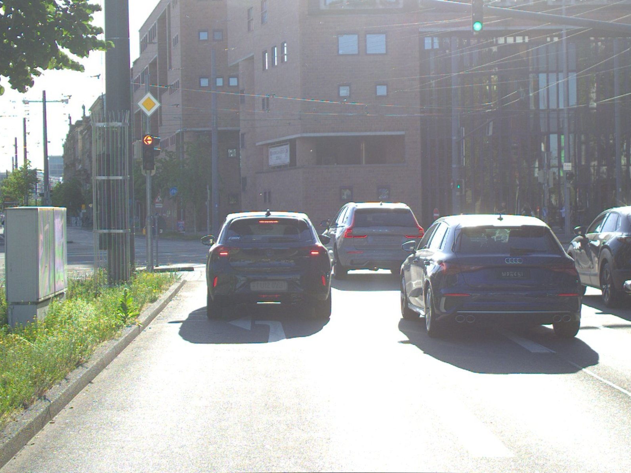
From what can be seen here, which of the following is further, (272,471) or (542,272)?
(542,272)

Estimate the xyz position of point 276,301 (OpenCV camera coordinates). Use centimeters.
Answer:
(-53, 88, 1844)

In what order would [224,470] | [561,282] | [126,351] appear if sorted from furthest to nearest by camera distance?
[561,282]
[126,351]
[224,470]

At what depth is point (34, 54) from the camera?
13380 mm

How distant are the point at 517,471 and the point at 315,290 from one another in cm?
1015

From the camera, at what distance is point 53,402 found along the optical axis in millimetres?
9853

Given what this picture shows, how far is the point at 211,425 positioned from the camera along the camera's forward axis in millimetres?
9455

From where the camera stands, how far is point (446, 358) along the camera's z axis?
13.5 meters

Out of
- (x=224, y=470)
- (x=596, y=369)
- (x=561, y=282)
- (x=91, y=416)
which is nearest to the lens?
(x=224, y=470)

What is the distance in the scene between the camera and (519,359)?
13.6 metres

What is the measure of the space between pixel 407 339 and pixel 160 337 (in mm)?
2845

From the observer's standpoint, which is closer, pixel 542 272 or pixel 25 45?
pixel 25 45

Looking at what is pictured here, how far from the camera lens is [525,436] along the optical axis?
8971 mm

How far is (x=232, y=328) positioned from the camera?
16.9 m

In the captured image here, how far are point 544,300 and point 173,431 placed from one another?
21.6 ft

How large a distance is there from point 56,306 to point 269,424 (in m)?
7.19

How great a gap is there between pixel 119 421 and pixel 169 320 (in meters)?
8.35

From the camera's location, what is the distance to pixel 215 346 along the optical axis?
14.6m

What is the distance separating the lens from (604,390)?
11.3 m

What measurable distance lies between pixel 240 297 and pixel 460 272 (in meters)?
3.92

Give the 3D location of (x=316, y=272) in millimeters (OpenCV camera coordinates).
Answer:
(6, 476, 18057)

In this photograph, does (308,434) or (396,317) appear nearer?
(308,434)

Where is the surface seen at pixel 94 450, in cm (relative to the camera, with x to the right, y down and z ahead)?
(-139, 134, 850)
